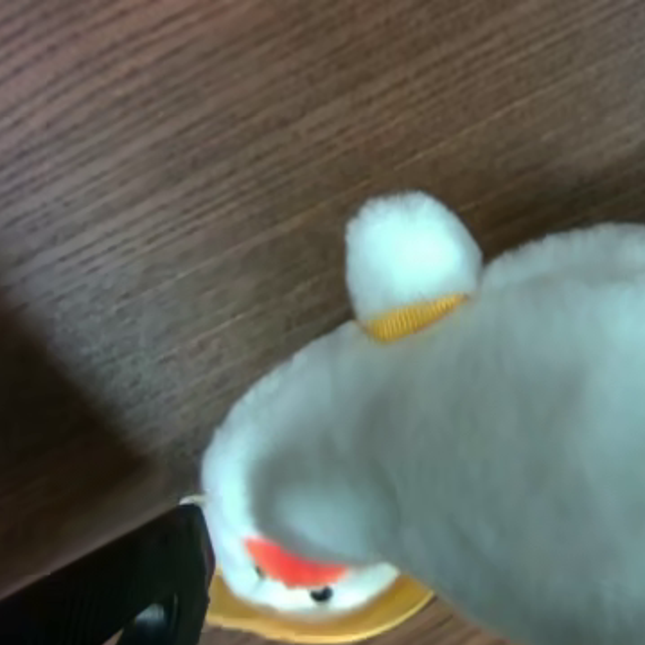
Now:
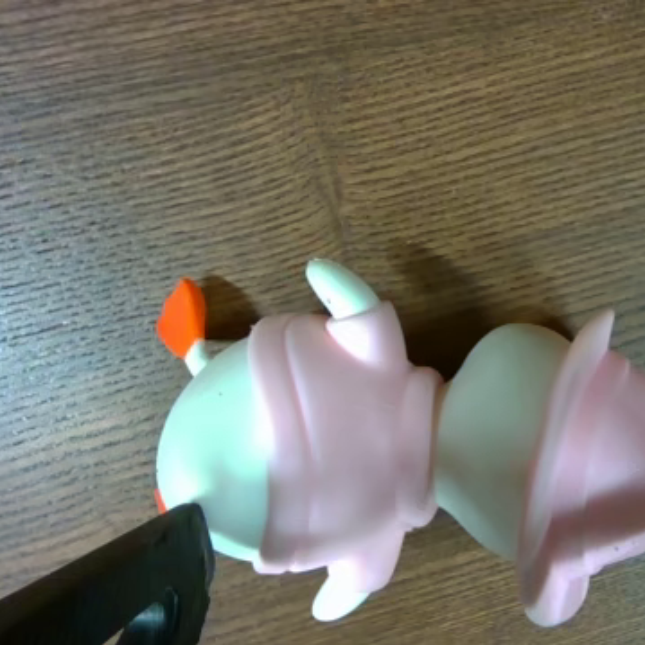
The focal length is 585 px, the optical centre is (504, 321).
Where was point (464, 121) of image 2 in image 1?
out of view
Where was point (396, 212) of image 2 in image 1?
out of view
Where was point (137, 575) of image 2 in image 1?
on the gripper
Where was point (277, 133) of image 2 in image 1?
out of view
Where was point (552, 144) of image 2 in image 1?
out of view
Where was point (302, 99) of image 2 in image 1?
out of view
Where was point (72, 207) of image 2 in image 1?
out of view
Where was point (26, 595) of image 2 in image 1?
on the gripper
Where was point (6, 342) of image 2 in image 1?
out of view
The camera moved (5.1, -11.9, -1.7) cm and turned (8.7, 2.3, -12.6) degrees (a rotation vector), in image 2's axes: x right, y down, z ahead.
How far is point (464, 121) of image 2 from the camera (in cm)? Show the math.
Match in image 1: out of view, so can't triangulate
Depth by eye ≈ 14.6 cm
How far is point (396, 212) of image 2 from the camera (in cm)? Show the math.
Match in image 1: out of view, so can't triangulate
Depth by eye ≈ 14.6 cm
